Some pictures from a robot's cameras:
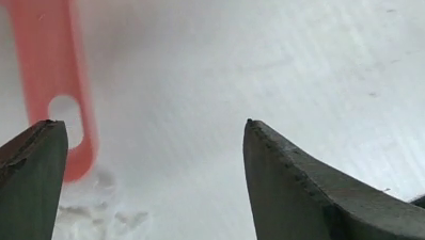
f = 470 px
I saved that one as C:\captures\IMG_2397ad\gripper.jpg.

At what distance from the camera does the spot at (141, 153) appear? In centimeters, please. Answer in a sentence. The distance between the lens and the spot at (141, 153) is 24.2cm.
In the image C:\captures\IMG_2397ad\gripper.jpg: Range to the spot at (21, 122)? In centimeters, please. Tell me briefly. The spot at (21, 122) appears at a camera distance of 22.9cm.
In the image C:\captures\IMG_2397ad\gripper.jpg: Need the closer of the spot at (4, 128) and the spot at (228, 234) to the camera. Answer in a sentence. Checking the spot at (4, 128) against the spot at (228, 234), the one with less depth is the spot at (4, 128).
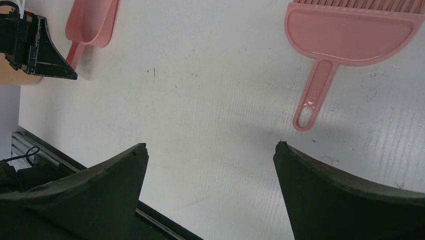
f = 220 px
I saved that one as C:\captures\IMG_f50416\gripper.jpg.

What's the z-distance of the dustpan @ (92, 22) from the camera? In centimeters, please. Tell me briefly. The z-distance from the camera to the dustpan @ (92, 22) is 46.3cm.
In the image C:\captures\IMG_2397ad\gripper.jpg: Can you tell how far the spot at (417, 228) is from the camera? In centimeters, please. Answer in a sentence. Relative to the camera, the spot at (417, 228) sits at a depth of 7.0cm.
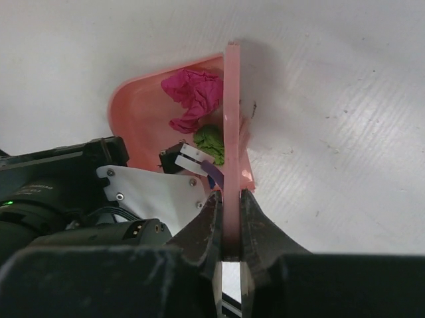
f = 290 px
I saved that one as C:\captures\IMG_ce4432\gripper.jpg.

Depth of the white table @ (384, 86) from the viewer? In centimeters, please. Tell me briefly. The depth of the white table @ (384, 86) is 23.4cm.
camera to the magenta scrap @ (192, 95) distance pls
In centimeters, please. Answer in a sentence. The z-distance from the camera to the magenta scrap @ (192, 95) is 28.3cm.
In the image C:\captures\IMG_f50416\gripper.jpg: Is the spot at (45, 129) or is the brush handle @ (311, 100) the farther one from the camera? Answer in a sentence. Between the spot at (45, 129) and the brush handle @ (311, 100), the object deeper in the scene is the spot at (45, 129).
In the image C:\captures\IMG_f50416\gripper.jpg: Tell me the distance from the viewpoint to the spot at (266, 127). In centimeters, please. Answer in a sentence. The camera sees the spot at (266, 127) at a depth of 26.5cm.
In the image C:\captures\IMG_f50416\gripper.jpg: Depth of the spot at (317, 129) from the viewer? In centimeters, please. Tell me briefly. The depth of the spot at (317, 129) is 23.5cm.
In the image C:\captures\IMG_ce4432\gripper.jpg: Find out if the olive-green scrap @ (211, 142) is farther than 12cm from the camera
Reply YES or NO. YES
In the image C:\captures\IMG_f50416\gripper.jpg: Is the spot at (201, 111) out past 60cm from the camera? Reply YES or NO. NO
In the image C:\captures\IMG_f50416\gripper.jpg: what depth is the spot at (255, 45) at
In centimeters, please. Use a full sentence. The distance between the camera and the spot at (255, 45) comes out to 27.1cm.
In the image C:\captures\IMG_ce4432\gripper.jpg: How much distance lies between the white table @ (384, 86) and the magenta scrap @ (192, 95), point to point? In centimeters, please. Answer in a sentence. Between the white table @ (384, 86) and the magenta scrap @ (192, 95), the distance is 17.4cm.
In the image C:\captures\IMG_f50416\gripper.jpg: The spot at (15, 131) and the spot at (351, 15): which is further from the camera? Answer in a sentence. Given the spot at (15, 131) and the spot at (351, 15), the farther one from the lens is the spot at (15, 131).
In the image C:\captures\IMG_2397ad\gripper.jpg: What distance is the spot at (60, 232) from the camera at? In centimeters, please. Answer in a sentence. The distance from the camera to the spot at (60, 232) is 25.8cm.
